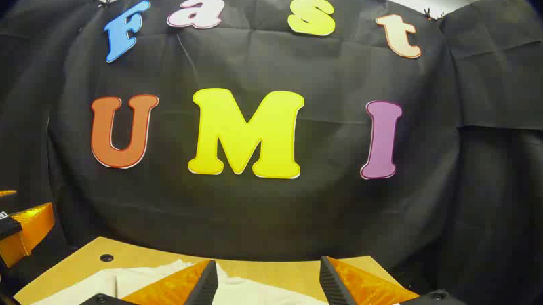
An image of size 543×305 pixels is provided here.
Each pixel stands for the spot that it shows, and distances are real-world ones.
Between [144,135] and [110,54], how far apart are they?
0.471 metres

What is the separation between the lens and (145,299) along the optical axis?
0.233ft

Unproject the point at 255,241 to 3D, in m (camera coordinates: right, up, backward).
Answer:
(-0.054, -0.351, -0.699)

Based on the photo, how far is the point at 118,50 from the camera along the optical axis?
2.092 ft

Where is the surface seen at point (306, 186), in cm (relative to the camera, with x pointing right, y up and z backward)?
(11.3, -12.4, -69.6)

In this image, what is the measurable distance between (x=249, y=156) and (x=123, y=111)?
1.653ft

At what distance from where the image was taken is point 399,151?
715mm

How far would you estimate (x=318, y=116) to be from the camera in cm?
69.9

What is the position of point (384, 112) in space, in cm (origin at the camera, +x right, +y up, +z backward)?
(40.8, 17.1, -70.6)

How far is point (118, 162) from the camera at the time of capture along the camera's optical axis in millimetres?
650

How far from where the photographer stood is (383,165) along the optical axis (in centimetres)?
71.1

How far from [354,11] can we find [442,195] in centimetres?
99.6

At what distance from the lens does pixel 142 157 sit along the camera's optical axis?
0.656 m

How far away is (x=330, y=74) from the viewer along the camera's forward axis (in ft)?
2.334

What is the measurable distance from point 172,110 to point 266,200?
468mm

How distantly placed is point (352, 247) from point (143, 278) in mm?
742

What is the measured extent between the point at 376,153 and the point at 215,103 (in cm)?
58.2

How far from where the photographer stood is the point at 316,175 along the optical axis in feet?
2.291
